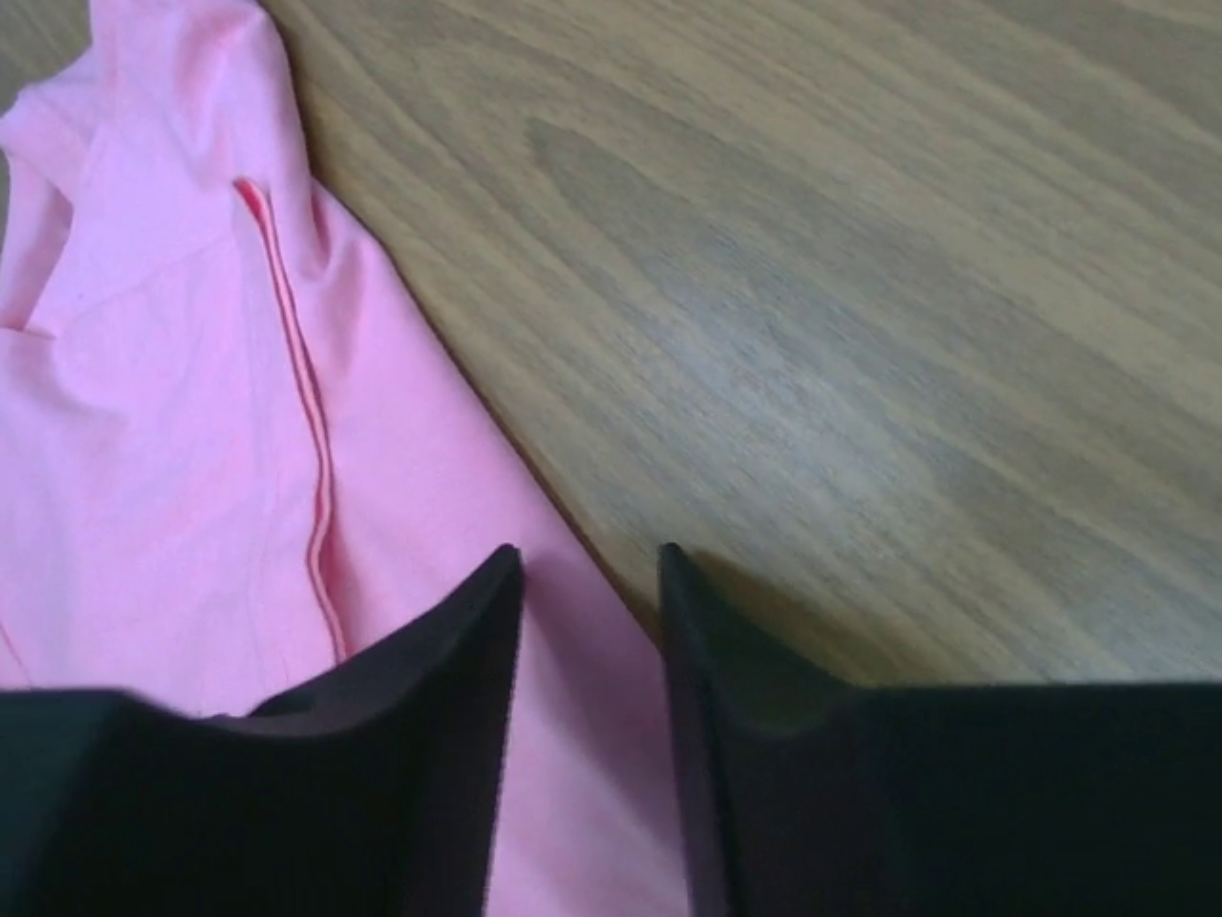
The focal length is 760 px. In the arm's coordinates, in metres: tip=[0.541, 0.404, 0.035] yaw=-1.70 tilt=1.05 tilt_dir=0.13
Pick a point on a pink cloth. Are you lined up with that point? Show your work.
Pink cloth: at (252, 463)
Going straight down, the gripper lands at: (605, 561)
Offset right in the image: about -0.099 m
Offset up in the image: about 0.026 m
Image right, in the arm's axes = (cos(yaw), sin(yaw)) = (cos(-1.70), sin(-1.70)) = (-0.129, -0.992)
Image up, in the arm's axes = (-sin(yaw), cos(yaw)) = (0.992, -0.129)
Move = offset right * image right + offset up * image up = -0.099 * (-0.129, -0.992) + 0.026 * (0.992, -0.129) = (0.039, 0.095) m
Target = tip + move = (0.541, 0.404) + (0.039, 0.095) = (0.580, 0.499) m
Distance to move = sqrt(0.039^2 + 0.095^2) = 0.103 m
Lined up (within 0.02 m)? 0.103 >= 0.02, so no
